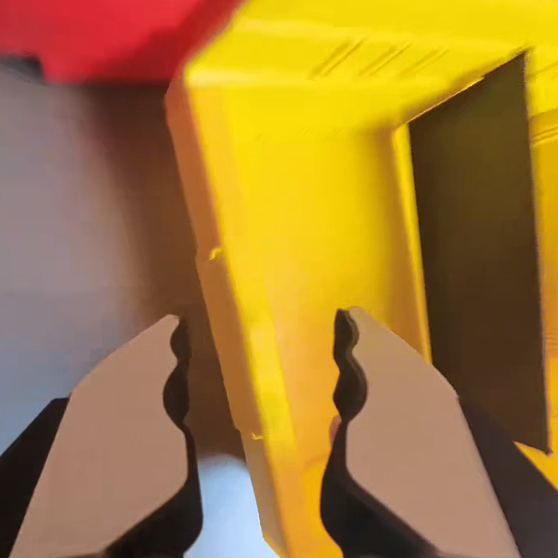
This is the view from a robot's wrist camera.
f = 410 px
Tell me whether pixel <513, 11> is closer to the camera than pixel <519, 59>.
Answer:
yep
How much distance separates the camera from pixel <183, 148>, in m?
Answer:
about 0.161 m
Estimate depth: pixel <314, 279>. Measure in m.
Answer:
about 0.236 m
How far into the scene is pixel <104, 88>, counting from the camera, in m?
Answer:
about 0.189 m
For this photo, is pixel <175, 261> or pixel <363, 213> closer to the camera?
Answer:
pixel <175, 261>
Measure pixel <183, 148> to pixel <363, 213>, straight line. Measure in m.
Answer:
about 0.126 m
